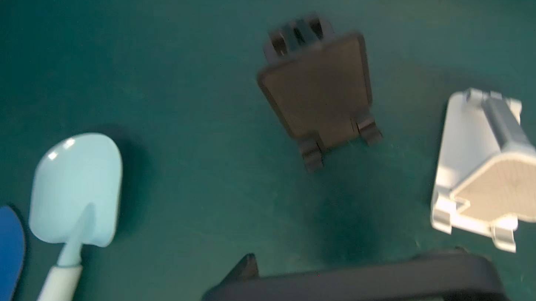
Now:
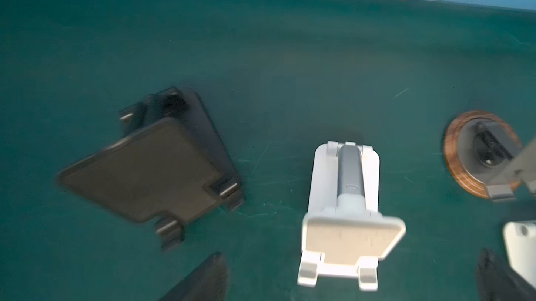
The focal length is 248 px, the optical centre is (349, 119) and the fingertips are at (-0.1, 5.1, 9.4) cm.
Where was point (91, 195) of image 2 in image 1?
[274, 100]
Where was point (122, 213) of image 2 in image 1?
[287, 125]
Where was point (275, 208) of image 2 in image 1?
[402, 151]
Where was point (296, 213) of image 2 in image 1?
[425, 160]
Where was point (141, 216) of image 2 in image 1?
[298, 132]
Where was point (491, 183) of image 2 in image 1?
out of view
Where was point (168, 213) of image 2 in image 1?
[316, 135]
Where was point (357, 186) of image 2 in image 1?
[524, 137]
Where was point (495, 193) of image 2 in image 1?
out of view
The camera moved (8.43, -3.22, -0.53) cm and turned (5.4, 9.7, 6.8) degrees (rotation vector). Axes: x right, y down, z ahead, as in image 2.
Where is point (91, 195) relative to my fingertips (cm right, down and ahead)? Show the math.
Same point in image 1: (274, 100)
Lens distortion: small
With the camera's turn undone = (274, 100) rotated by (-5.4, -9.7, -6.8) degrees = (225, 135)
Shift in x = 225 - 91 = 134 px
Pixels from centre = 225 - 349 = -124 px
Depth = (focal length * move right - pixels from centre * move ahead) / shift = (248 * 8.43 - (-124) * (-0.53)) / 134 = (2090.64 - 65.72) / 134 = 2024.92 / 134 = 15.1 cm
Right of the camera: about -15.7 cm
Down from the camera: about 4.2 cm
From the fingertips = (right, down, depth) - fingertips = (-15.7, 4.2, 15.1) - (-0.1, 5.1, 9.4) = (-15.6, -0.9, 5.7) cm
Is that point where the fingertips would close? no
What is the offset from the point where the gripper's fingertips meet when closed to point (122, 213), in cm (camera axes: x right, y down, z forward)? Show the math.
Same point in image 1: (287, 125)
Lens distortion: small
With the camera's turn undone = (287, 125) rotated by (-5.4, -9.7, -6.8) degrees = (242, 160)
Shift in x = 242 - 122 = 120 px
Pixels from centre = 242 - 349 = -107 px
Depth = (focal length * move right - pixels from centre * move ahead) / shift = (248 * 8.43 - (-107) * (-0.53)) / 120 = (2090.64 - 56.71) / 120 = 2033.93 / 120 = 16.9 cm
Right of the camera: about -15.5 cm
Down from the camera: about 5.9 cm
From the fingertips = (right, down, depth) - fingertips = (-15.5, 5.9, 16.9) - (-0.1, 5.1, 9.4) = (-15.4, 0.8, 7.5) cm
Is that point where the fingertips would close? no
